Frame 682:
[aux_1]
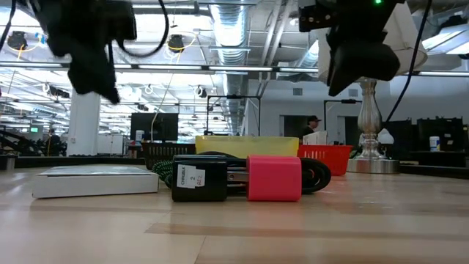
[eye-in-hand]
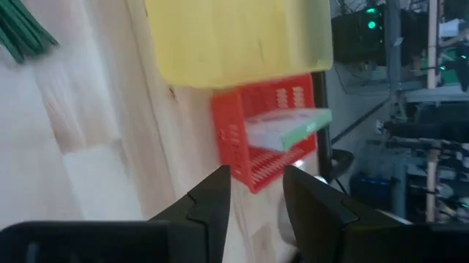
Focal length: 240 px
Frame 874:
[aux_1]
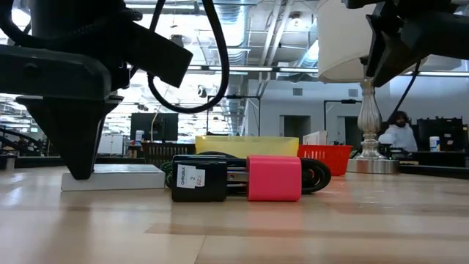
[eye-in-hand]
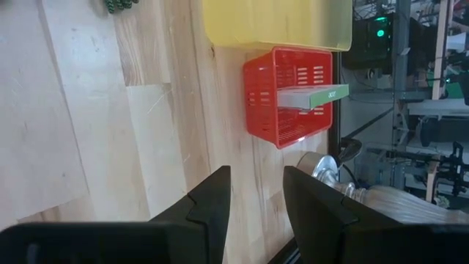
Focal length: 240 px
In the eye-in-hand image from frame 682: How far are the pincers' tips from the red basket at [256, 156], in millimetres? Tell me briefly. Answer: Roughly 206 mm.
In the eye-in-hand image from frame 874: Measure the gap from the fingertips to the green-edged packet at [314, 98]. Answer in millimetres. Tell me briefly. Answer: Around 175 mm to the green-edged packet at [314, 98].
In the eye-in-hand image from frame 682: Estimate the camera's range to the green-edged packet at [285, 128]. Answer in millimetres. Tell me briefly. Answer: Estimated at 243 mm.
